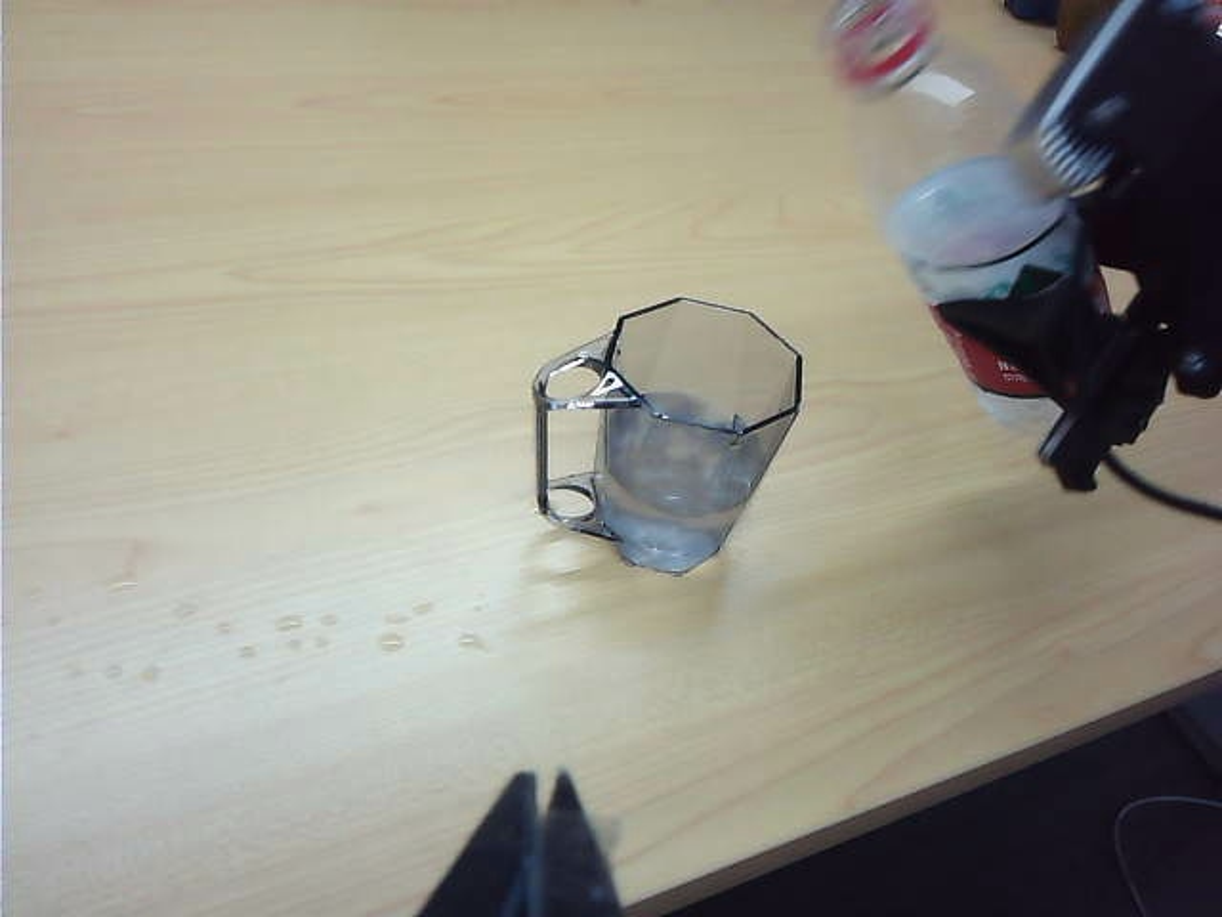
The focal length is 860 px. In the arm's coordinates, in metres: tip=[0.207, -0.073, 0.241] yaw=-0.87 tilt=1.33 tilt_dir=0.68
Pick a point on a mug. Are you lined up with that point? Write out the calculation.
Mug: pixel (697, 390)
Where the gripper would land if lowered straight down: below the image
Gap right in the image ~ 0.052 m
Gap up in the image ~ 0.268 m
Image right, in the arm's axes = (cos(yaw), sin(yaw)) = (cos(-0.87), sin(-0.87)) = (0.645, -0.764)
Image up, in the arm's axes = (-sin(yaw), cos(yaw)) = (0.764, 0.645)
Move = gap right * image right + gap up * image up = 0.052 * (0.645, -0.764) + 0.268 * (0.764, 0.645) = (0.238, 0.133) m
New position = tip + move = (0.207, -0.073) + (0.238, 0.133) = (0.445, 0.060) m
Length of the move = sqrt(0.238**2 + 0.133**2) = 0.273 m
Lined up (within 0.02 m)? 0.273 >= 0.02, so no
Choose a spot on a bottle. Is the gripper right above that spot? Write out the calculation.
Bottle: pixel (936, 113)
Where the gripper would land if lowered straight down: below the image
Gap right in the image ~ 0.115 m
Gap up in the image ~ 0.269 m
Image right, in the arm's axes = (cos(yaw), sin(yaw)) = (cos(-0.87), sin(-0.87)) = (0.645, -0.764)
Image up, in the arm's axes = (-sin(yaw), cos(yaw)) = (0.764, 0.645)
Move = gap right * image right + gap up * image up = 0.115 * (0.645, -0.764) + 0.269 * (0.764, 0.645) = (0.280, 0.086) m
New position = tip + move = (0.207, -0.073) + (0.280, 0.086) = (0.487, 0.013) m
Length of the move = sqrt(0.280**2 + 0.086**2) = 0.293 m
Lined up (within 0.02 m)? 0.293 >= 0.02, so no
